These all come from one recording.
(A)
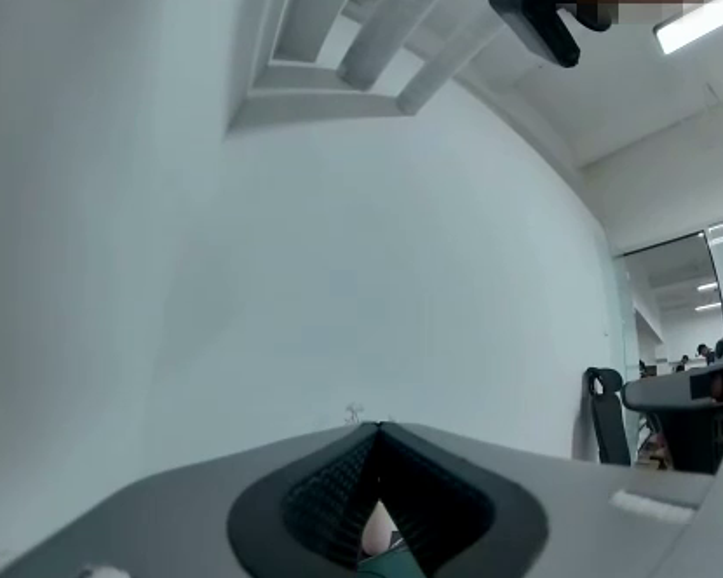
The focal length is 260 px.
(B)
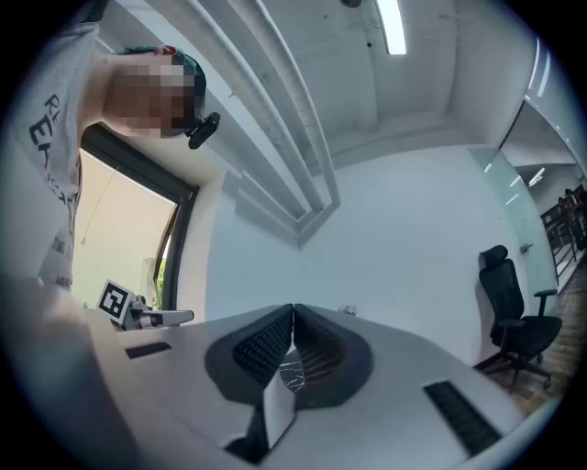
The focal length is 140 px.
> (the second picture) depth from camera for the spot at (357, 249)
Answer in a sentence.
In camera coordinates, the spot at (357, 249) has a depth of 1.22 m.
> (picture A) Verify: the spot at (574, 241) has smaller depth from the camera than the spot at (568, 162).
yes
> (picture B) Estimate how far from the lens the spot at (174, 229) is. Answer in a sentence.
Measured from the camera, the spot at (174, 229) is 0.59 m away.
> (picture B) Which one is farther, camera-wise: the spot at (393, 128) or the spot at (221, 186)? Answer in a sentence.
Given the spot at (393, 128) and the spot at (221, 186), the farther one from the lens is the spot at (393, 128).
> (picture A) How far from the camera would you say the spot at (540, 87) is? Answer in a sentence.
The distance from the camera to the spot at (540, 87) comes out to 1.68 m.
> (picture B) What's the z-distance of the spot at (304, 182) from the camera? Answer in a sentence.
The camera is separated from the spot at (304, 182) by 1.12 m.
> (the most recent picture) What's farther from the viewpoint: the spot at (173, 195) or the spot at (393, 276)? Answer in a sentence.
Of the spot at (173, 195) and the spot at (393, 276), the one farther from the camera is the spot at (393, 276).
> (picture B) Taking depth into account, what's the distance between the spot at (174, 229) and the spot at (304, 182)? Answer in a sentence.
In the real scene, the spot at (174, 229) and the spot at (304, 182) are separated by 0.98 m, point to point.
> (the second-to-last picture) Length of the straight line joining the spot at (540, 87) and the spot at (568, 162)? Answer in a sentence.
As the crow flies, the spot at (540, 87) to the spot at (568, 162) is 0.87 m.
